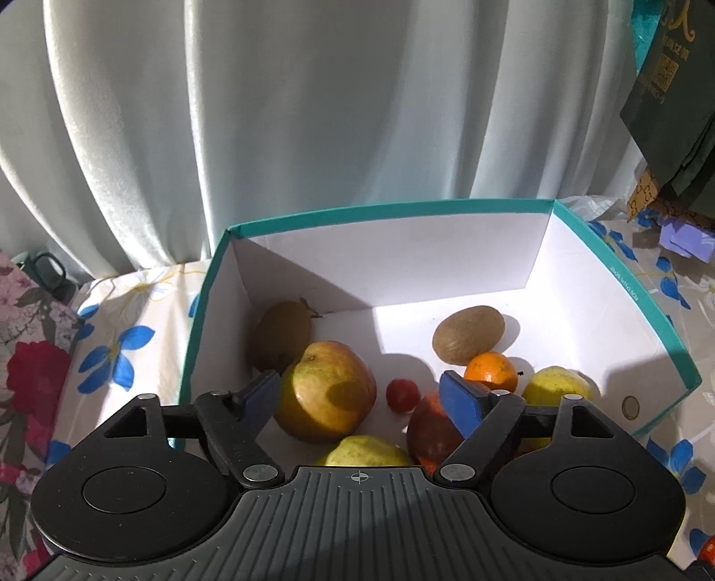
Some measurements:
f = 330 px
Operator: How far off is the dark red apple @ (431, 431) from whoever took this picture?
Robot: about 0.171 metres
Operator: How far off is the teal box @ (384, 210) from whoever took this picture?
Robot: about 0.246 metres
Operator: How far off is the small red tomato @ (402, 394) from whoever took this picture?
Robot: about 0.228 metres
Operator: How far off is the yellow-red apple @ (326, 393) from whoever took this picture?
Robot: about 0.185 metres
